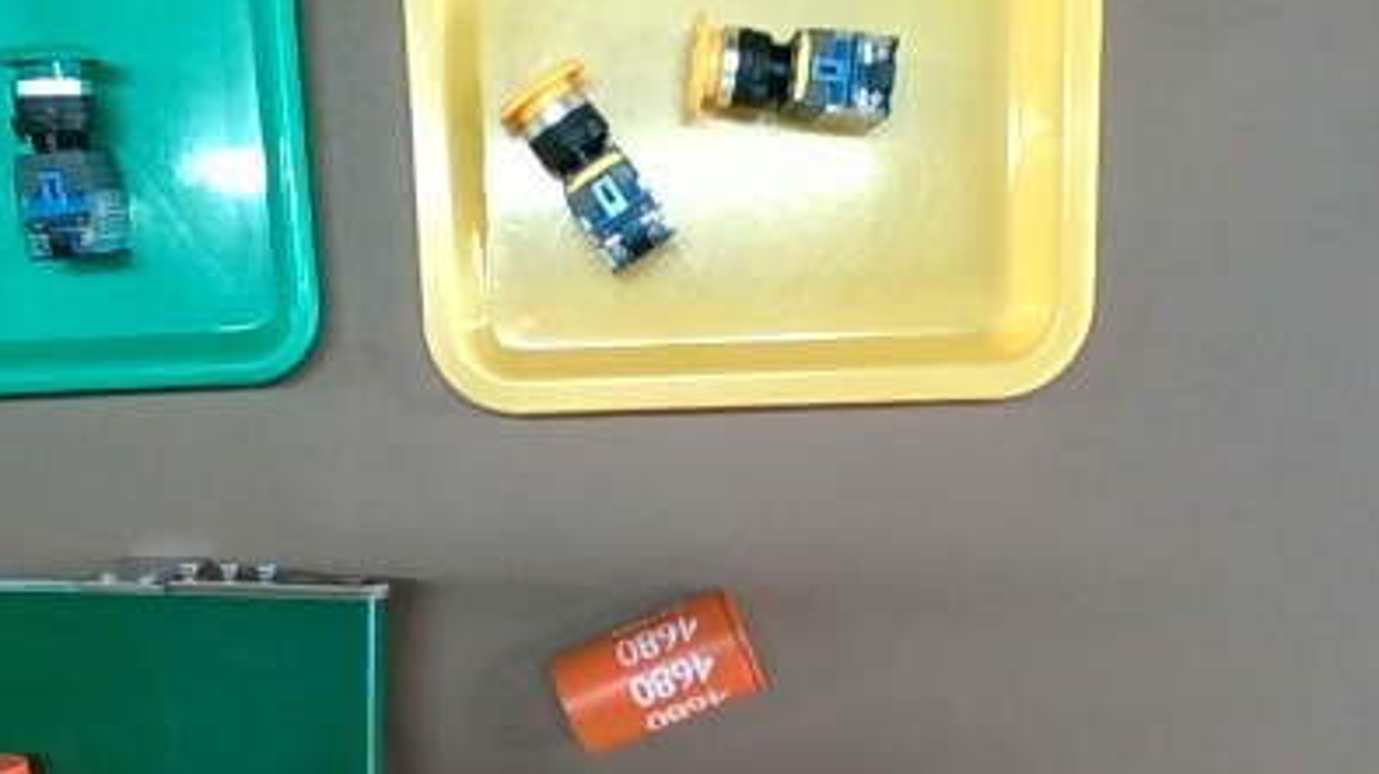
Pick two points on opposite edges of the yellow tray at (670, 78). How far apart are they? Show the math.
Real span ≈ 26.5 cm
Edge pixels: (414, 78), (1097, 78)
Span in pixels = 1097 - 414 = 683 px
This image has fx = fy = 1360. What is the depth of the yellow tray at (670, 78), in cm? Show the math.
Depth = focal length · real span / span in pixels = 1360 · 26.5 / 683 = 52.8 cm
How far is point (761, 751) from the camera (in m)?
0.59
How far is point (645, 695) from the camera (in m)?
0.55
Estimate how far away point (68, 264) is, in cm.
55.1
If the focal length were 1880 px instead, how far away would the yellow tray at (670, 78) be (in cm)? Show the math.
Depth = focal length · real span / span in pixels = 1880 · 26.5 / 683 = 72.9 cm
